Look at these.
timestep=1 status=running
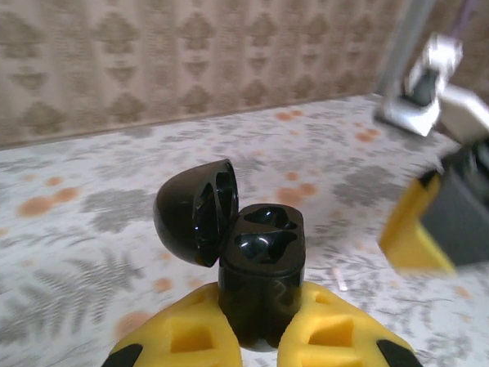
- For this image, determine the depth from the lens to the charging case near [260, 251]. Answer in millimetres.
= 85
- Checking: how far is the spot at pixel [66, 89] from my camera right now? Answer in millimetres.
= 555
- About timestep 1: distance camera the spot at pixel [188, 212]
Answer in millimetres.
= 70
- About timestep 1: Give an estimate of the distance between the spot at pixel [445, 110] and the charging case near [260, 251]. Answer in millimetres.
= 191
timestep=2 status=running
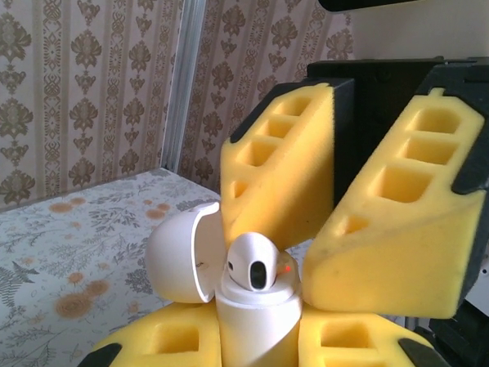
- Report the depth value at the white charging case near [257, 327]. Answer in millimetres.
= 66
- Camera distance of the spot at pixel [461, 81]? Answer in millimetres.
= 87
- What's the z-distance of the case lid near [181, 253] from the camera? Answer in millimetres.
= 68
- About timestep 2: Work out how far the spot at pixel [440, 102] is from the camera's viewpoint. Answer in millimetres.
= 84
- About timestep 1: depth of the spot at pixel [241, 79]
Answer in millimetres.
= 704
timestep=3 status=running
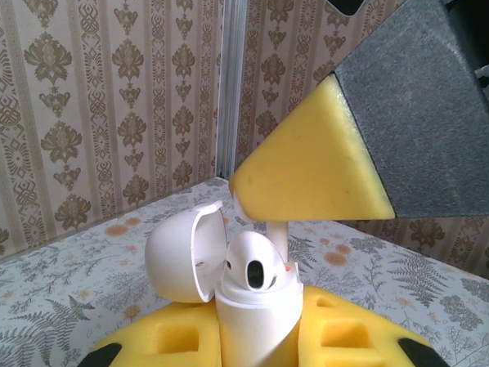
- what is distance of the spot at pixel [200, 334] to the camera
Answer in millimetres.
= 64
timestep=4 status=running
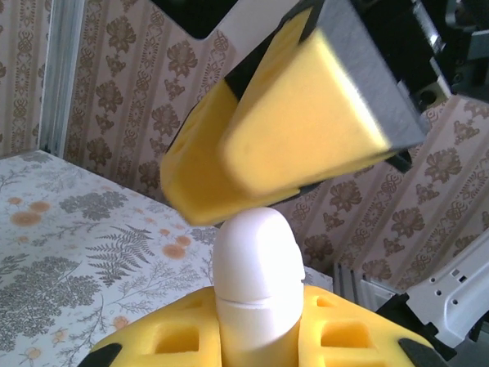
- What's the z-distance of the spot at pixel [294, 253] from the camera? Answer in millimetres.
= 72
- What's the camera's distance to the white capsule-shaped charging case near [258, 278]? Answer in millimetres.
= 66
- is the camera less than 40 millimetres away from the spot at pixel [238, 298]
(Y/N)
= N
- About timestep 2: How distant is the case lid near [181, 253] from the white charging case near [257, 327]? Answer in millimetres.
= 22
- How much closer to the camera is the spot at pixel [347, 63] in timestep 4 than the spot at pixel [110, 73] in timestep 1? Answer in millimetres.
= 494
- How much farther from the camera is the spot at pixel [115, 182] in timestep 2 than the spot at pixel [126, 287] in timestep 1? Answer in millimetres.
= 425
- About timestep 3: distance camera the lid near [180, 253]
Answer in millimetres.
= 66
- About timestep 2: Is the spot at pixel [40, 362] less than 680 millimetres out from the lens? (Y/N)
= Y
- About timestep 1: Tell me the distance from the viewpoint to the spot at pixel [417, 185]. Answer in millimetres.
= 243
